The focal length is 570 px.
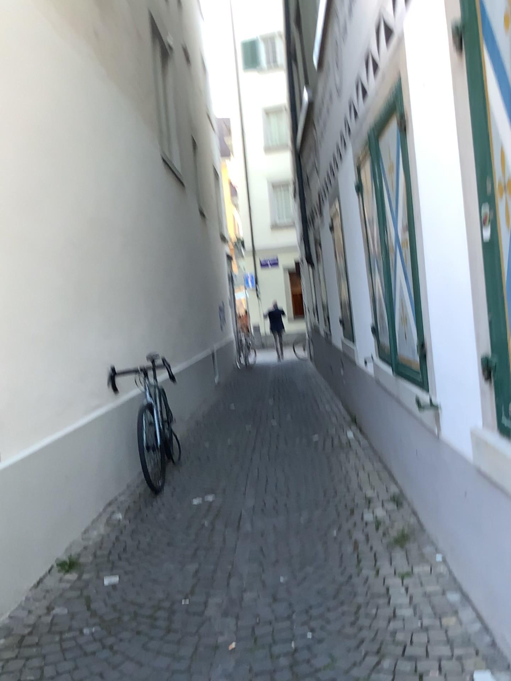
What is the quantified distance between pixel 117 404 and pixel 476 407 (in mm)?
3135

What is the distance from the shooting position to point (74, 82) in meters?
4.25

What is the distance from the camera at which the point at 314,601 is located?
2.55 meters

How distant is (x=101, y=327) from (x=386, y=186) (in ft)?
7.95

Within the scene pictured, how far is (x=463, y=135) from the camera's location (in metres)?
1.86

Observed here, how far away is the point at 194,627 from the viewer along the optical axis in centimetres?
244

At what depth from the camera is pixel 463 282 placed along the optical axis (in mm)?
2020

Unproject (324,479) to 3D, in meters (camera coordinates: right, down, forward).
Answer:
(0.53, 1.10, 4.27)

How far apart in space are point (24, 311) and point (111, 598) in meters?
1.56

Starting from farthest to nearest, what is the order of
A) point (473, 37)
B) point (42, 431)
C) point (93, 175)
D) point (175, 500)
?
point (93, 175) → point (175, 500) → point (42, 431) → point (473, 37)

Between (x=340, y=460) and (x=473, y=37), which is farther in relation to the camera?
(x=340, y=460)

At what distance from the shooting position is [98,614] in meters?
2.58

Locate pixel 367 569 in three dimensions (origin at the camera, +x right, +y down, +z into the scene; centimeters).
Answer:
(55, 115, 276)

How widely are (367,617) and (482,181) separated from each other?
1.77 metres

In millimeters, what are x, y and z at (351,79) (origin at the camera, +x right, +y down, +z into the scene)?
(669, -1747, 3904)

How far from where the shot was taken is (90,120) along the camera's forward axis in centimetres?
453

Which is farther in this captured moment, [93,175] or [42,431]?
[93,175]

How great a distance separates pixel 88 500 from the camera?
12.4ft

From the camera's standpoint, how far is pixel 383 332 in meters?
3.67

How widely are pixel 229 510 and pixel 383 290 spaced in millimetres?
1795

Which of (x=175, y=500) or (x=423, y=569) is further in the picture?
(x=175, y=500)

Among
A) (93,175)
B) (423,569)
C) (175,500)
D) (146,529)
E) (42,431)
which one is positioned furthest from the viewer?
(93,175)

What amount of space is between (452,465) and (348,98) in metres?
2.79
